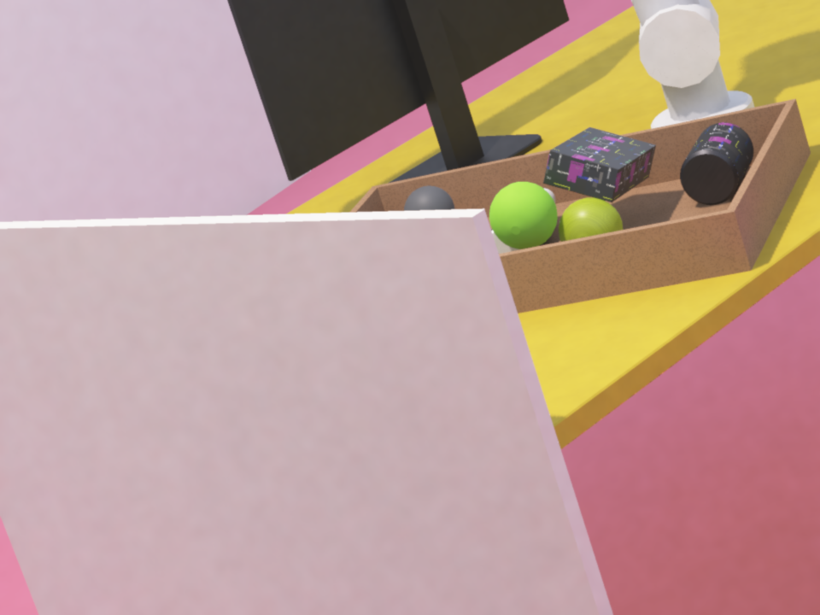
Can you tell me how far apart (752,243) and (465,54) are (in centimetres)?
87.2

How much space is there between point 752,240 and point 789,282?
6.412 feet

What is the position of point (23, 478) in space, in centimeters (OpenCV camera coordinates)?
(-50.8, 22.5, 362.1)

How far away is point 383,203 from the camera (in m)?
3.744

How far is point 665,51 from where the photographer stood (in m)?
3.672

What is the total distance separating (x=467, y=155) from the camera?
12.940 feet

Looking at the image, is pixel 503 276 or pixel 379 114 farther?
pixel 379 114

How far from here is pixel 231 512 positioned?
334.1 centimetres

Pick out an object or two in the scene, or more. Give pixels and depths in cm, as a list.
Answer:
- can (717,164): 342.5 cm

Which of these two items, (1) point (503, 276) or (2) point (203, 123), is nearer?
(1) point (503, 276)

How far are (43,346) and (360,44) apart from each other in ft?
2.243

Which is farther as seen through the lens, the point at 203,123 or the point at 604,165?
the point at 203,123

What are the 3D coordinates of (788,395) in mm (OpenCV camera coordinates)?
(637, 147, 4637)

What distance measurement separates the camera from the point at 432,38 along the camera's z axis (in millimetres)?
3893

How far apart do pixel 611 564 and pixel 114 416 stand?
108.5 cm

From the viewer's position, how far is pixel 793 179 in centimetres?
344.0

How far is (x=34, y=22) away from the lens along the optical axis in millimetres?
6242

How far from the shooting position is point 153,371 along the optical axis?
3.319 metres
